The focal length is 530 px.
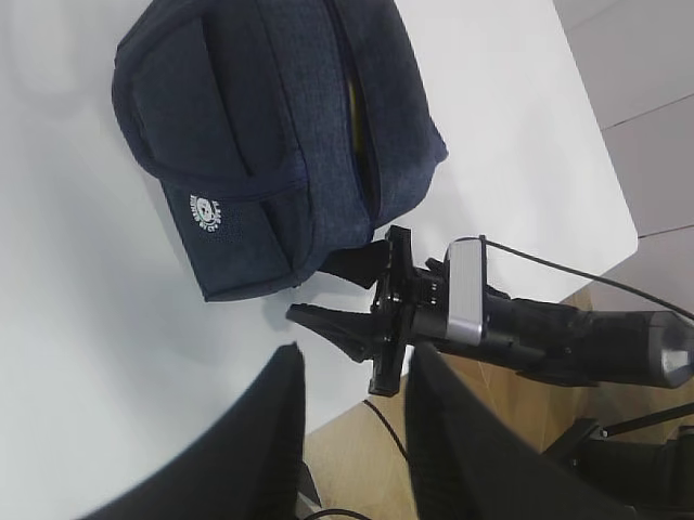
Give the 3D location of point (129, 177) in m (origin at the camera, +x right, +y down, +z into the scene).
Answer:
(-0.175, -0.053, 0.432)

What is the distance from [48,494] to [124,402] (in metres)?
0.072

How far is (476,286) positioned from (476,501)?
307 millimetres

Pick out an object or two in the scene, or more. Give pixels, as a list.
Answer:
- lemon [354, 107]

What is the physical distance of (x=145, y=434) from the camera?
0.402 m

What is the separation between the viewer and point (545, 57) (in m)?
0.856

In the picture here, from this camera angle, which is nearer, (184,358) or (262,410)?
(262,410)

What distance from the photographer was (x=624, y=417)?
87.79 inches

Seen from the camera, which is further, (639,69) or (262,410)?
(639,69)

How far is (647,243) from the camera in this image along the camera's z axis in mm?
1759

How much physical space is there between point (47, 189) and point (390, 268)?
0.848 ft

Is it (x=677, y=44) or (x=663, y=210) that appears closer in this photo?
(x=677, y=44)

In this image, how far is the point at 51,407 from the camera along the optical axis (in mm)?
370

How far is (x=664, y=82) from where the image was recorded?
117.5 centimetres

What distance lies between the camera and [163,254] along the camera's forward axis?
435 mm

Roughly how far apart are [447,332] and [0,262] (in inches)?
12.18

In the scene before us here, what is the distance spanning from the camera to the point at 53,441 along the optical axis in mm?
367

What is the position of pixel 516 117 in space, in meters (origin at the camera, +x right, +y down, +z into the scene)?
(0.245, -0.180, 0.775)
